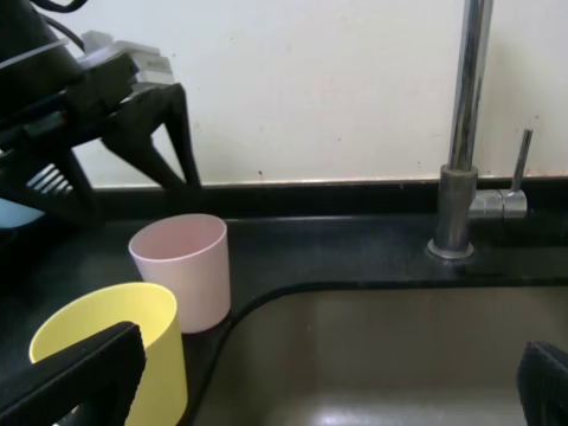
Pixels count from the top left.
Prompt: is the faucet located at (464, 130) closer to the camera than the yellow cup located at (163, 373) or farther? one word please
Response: farther

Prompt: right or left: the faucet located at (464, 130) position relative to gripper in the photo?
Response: right

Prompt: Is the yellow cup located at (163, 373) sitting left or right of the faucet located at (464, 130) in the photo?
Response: left

